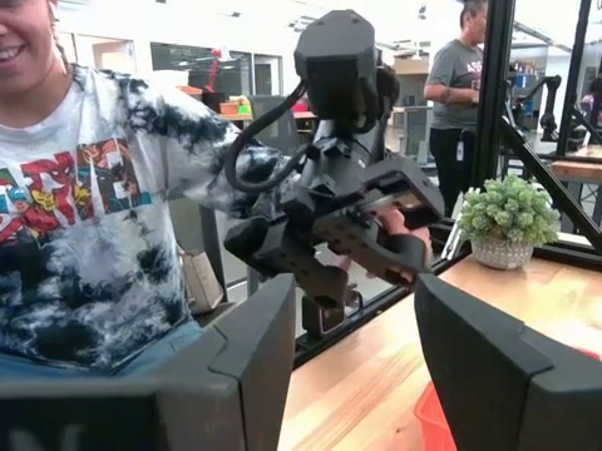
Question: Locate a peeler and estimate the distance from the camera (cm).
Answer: I can't find the peeler in this picture.

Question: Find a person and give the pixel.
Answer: (63, 214)

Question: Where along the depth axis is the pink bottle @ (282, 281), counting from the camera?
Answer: I don't see a pink bottle.

